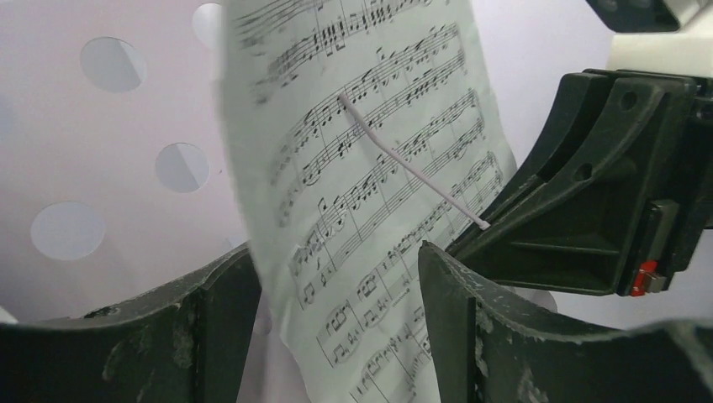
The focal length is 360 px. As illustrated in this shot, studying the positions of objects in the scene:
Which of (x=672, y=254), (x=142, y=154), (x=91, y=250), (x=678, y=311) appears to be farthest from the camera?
(x=678, y=311)

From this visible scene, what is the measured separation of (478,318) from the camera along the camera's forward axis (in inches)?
3.08

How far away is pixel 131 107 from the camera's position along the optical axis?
13.9 cm

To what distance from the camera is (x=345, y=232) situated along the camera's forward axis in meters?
0.17

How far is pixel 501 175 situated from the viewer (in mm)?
252

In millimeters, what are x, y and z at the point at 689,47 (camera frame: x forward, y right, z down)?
(154, 143, -67)

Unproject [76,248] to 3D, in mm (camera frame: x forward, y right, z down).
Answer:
(114, -89, 14)

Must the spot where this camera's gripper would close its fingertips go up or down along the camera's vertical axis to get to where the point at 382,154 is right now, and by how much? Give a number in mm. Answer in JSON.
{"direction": "up", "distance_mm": 43}

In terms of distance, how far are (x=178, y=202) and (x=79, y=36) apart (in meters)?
0.07

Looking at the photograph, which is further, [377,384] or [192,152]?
[377,384]

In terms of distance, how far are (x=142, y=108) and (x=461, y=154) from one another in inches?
6.81

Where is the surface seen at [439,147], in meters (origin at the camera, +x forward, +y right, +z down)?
(0.214, 0.049, -0.033)

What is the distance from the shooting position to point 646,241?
0.16 meters

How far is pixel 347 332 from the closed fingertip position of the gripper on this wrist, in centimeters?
5.1

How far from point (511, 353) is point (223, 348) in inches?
3.07

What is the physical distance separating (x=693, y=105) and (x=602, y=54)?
1.231ft

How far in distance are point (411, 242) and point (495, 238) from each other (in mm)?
45

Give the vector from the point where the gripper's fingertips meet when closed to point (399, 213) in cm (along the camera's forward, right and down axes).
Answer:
(4.7, 3.0, -1.2)

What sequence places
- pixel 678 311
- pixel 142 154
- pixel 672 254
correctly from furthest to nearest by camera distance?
1. pixel 678 311
2. pixel 672 254
3. pixel 142 154

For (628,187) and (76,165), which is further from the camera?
(628,187)

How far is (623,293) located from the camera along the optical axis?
0.17 metres

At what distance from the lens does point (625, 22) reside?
18.0 centimetres

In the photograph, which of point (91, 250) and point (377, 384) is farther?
point (377, 384)

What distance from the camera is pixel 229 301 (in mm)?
107

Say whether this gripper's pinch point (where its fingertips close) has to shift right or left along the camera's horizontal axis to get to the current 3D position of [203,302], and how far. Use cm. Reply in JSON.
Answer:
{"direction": "left", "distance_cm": 3.2}

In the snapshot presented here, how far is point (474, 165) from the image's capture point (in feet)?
0.77

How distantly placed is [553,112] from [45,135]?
0.21 meters
